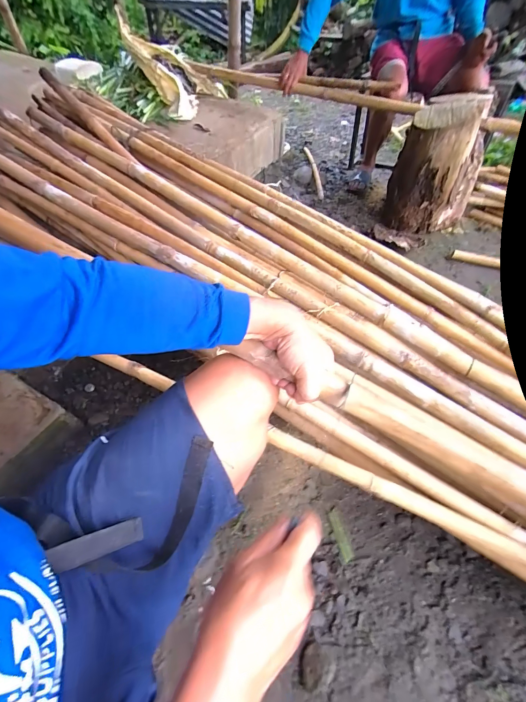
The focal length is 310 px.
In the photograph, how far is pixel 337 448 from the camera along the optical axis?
610 mm

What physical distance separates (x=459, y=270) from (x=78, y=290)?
1.338 meters

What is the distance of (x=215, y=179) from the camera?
2.843 feet

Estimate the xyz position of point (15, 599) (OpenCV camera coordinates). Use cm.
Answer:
(-18.7, 18.8, 23.1)

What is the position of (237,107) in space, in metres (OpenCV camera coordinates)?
(-0.125, -1.215, 1.523)

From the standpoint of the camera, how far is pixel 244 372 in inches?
15.82

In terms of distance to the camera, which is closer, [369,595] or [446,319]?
[369,595]

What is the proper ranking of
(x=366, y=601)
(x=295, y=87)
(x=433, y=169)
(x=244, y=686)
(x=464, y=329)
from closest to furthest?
(x=244, y=686) → (x=366, y=601) → (x=464, y=329) → (x=433, y=169) → (x=295, y=87)

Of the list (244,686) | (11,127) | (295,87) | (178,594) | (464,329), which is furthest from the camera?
(295,87)

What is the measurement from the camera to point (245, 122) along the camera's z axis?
58.63 inches

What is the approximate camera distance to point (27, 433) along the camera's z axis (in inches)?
27.13

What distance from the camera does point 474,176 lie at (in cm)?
116.0

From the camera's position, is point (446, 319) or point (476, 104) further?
point (476, 104)

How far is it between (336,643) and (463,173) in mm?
1435

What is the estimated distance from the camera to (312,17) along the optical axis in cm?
119.4

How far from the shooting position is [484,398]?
558mm

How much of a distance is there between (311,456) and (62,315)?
446 millimetres

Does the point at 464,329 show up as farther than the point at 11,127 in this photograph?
No

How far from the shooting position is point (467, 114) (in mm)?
1000

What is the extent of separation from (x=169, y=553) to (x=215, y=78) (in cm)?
204.1

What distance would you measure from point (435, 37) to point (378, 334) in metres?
1.498

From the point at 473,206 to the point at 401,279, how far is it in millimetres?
1041

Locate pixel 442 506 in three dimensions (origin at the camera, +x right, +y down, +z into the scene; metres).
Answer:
(0.292, 0.253, 0.497)
